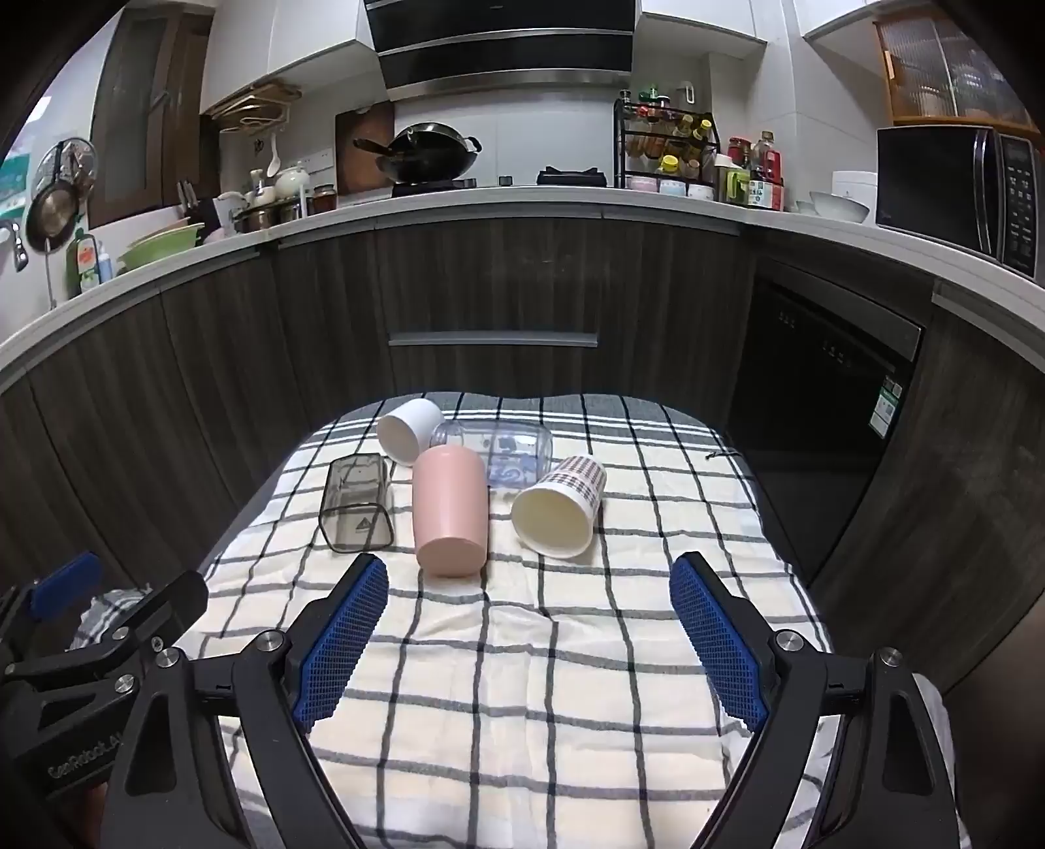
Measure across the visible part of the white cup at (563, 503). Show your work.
True span ~ 6.6 cm
Edges: (520, 493), (596, 512)
Span in the image = sqrt((596 - 520)**2 + (512 - 493)**2) = 78 px
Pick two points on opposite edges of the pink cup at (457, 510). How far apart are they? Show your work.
True span ~ 6.5 cm
Edges: (412, 511), (487, 510)
Span in the image = sqrt((487 - 412)**2 + (511 - 510)**2) = 75 px
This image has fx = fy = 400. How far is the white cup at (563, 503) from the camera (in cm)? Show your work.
Depth = focal length * true span / span in the image = 400 * 6.6 / 78 = 33.8 cm
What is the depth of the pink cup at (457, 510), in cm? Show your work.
Depth = focal length * true span / span in the image = 400 * 6.5 / 75 = 34.7 cm
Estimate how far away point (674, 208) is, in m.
0.800
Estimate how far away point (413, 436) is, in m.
0.440
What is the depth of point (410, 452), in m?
0.456
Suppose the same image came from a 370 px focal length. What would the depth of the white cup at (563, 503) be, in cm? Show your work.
Depth = focal length * true span / span in the image = 370 * 6.6 / 78 = 31.3 cm
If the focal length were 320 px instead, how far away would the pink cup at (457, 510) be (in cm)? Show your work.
Depth = focal length * true span / span in the image = 320 * 6.5 / 75 = 27.7 cm
